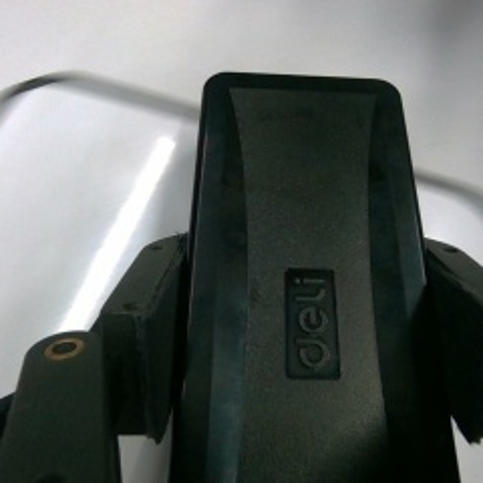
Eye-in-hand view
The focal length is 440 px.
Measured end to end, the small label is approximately two centimetres.
